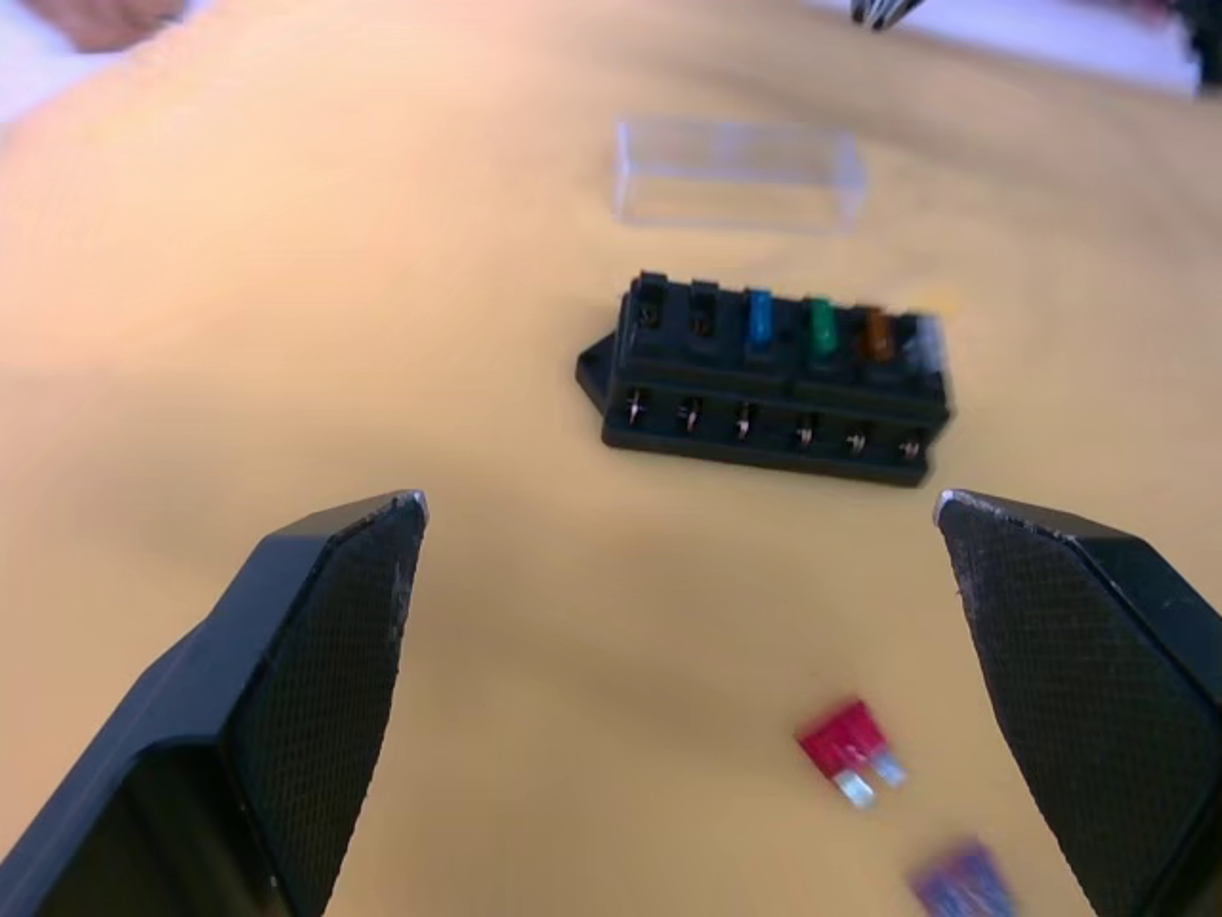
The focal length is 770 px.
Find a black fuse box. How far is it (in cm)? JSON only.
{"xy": [749, 377], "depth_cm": 20.3}
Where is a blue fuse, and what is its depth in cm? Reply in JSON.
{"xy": [760, 300], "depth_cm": 21.0}
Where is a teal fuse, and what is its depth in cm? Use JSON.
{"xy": [825, 339], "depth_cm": 20.4}
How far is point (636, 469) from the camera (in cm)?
21.8
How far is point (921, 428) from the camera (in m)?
0.210
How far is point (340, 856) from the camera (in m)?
0.073
